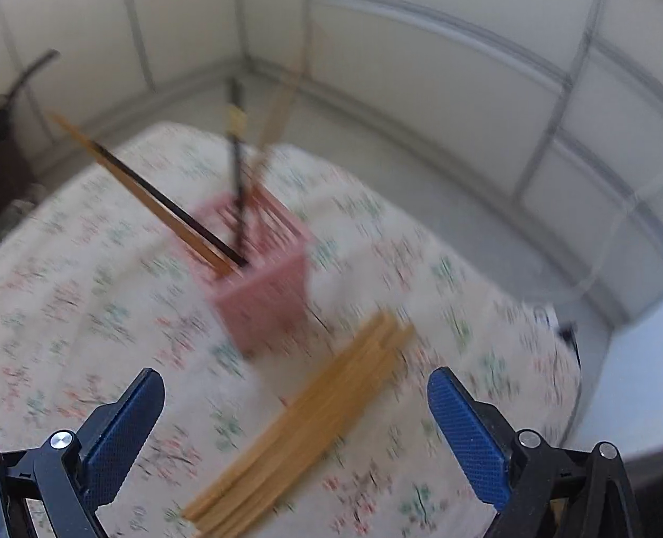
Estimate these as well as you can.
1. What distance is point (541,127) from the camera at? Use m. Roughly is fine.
0.51
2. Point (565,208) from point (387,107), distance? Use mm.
526
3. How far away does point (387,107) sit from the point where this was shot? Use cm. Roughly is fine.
81
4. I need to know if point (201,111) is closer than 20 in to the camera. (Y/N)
N
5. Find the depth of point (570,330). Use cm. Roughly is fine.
46
